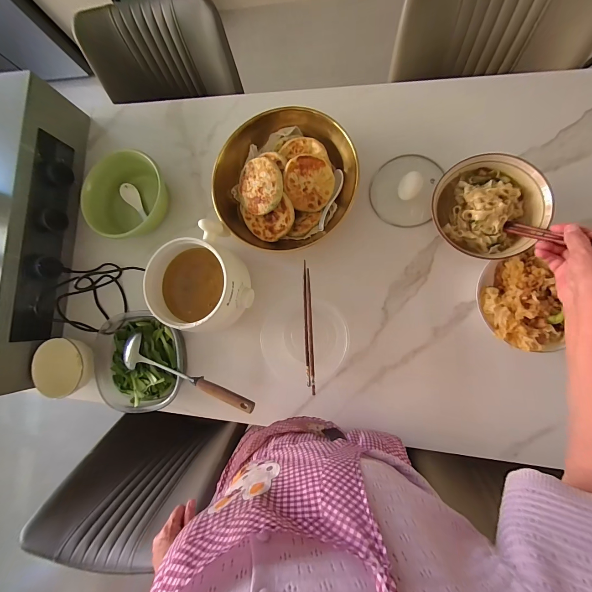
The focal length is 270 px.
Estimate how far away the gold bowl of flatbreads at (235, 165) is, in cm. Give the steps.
Edge pixels: (211, 176), (360, 176)
Real span ≈ 32.4 cm
Span in the image = 360 - 211 = 149 px
Distance = focal length · real span / span in the image = 270 · 32.4 / 149 = 58.7 cm
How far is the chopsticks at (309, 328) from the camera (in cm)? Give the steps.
Edge pixels: (304, 261), (311, 394)
Real span ≈ 24.6 cm
Span in the image = √((311 - 304)² + (394 - 261)²) = 133 px
Distance = focal length · real span / span in the image = 270 · 24.6 / 133 = 49.9 cm
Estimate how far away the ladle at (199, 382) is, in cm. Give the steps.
Edge pixels: (127, 339), (249, 413)
Real span ≈ 30.0 cm
Span in the image = √((249 - 127)² + (413 - 339)²) = 143 px
Distance = focal length · real span / span in the image = 270 · 30.0 / 143 = 56.6 cm
